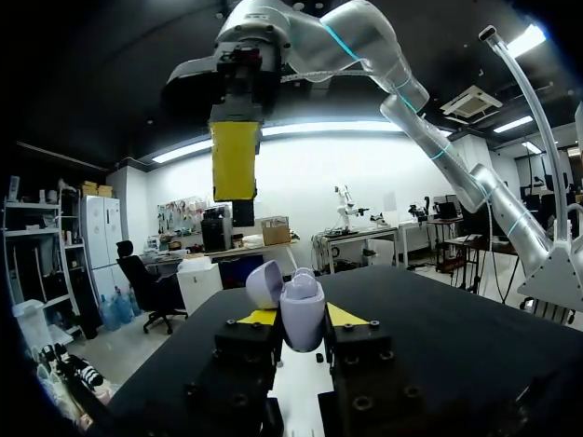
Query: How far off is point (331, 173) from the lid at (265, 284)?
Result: about 10.7 feet
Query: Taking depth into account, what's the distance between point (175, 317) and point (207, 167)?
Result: about 8.2 feet
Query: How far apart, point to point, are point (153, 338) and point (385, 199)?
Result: about 12.3 feet
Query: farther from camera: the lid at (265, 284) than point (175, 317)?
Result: no
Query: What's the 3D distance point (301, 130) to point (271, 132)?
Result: about 1.6 feet
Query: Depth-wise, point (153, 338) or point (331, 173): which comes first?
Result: point (153, 338)
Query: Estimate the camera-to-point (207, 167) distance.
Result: about 10.6 feet
